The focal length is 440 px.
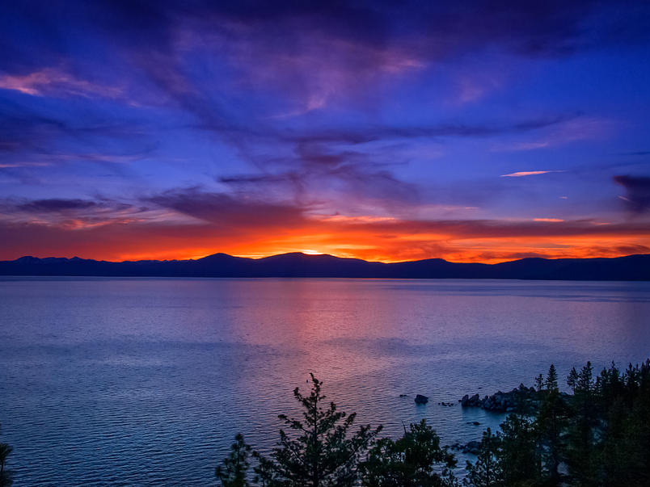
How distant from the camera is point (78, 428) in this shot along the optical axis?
59.6 metres

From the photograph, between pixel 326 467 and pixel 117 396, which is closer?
pixel 326 467

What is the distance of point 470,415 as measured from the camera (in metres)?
66.0

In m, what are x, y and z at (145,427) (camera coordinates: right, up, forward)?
(-24.57, -25.45, 60.51)

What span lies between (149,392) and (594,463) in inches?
2719

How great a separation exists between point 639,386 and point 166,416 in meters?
68.5

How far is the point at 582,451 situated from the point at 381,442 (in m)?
28.3

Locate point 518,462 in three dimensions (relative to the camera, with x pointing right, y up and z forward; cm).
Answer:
(1635, -1858, 3672)

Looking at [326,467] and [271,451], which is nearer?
[326,467]

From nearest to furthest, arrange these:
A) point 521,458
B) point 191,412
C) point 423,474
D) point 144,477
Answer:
point 423,474, point 521,458, point 144,477, point 191,412

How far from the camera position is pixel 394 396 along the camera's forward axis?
76.4 meters

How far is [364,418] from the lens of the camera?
211 ft

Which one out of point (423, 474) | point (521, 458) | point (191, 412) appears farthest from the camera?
point (191, 412)

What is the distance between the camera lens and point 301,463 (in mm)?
27399

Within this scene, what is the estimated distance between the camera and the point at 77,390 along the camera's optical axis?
7804cm

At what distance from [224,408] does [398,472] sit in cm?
5123

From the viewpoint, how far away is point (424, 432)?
27662 millimetres

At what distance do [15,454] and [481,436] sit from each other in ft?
186

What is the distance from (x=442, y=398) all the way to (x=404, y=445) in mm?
54467

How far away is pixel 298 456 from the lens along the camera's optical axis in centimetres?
2781

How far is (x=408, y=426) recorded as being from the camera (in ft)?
199

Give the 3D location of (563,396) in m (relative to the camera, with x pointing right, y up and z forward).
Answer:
(35.51, -22.97, 64.54)

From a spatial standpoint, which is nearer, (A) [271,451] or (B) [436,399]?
(A) [271,451]
